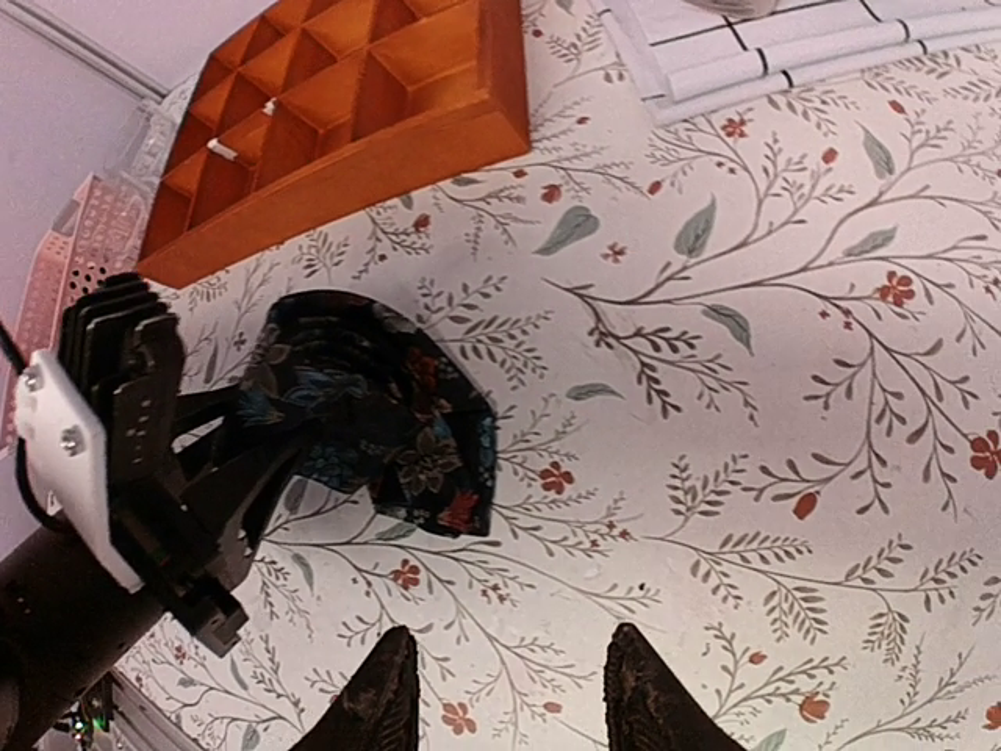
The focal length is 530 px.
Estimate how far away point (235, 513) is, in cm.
16.7
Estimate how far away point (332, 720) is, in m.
0.060
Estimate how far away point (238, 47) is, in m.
0.427
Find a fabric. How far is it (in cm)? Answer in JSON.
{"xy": [338, 360], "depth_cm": 20.2}
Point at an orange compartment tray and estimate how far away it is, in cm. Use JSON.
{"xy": [398, 94], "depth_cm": 31.2}
